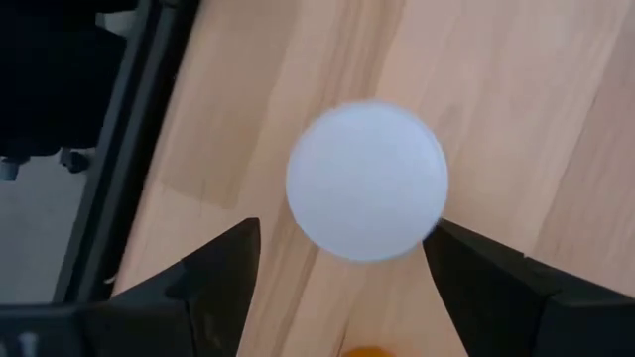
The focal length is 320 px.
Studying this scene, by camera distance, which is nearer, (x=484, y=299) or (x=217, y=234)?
(x=484, y=299)

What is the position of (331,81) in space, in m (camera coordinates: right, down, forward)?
(0.008, -0.044, 0.150)

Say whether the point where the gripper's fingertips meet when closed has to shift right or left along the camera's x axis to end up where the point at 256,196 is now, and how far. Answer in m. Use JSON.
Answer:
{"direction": "left", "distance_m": 0.039}

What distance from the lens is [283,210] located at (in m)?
0.154

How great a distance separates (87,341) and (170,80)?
145 mm

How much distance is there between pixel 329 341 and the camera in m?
0.154

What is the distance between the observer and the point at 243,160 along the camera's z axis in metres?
0.155

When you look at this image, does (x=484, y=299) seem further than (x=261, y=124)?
No

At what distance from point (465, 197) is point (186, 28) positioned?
0.508 ft

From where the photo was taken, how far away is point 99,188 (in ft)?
0.509

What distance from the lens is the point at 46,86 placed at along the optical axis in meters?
0.158

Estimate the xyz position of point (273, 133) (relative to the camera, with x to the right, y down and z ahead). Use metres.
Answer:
(-0.020, -0.020, 0.153)

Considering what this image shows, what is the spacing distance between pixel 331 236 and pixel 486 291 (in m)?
0.039

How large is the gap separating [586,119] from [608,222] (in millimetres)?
47

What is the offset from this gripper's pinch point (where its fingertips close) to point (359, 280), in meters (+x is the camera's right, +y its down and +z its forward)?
(0.010, 0.030, 0.043)

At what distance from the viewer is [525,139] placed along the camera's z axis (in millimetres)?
144

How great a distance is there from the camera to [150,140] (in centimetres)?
15.8

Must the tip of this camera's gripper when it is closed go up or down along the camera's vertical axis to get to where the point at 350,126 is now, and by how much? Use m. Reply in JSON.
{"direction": "up", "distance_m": 0.032}

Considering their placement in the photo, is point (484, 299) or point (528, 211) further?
point (528, 211)

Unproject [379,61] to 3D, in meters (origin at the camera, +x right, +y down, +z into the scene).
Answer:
(0.029, -0.053, 0.148)

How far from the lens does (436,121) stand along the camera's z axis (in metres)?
0.147

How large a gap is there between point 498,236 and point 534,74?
7.4 centimetres

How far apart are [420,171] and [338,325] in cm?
10.1

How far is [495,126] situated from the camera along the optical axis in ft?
0.475

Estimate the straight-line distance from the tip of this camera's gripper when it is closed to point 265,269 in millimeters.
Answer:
63
